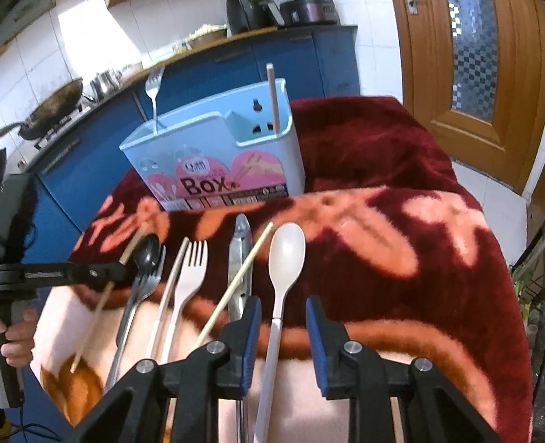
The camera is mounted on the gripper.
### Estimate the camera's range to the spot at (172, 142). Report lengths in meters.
The camera is 0.204 meters from the spot at (172, 142).

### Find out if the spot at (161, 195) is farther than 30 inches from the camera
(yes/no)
no

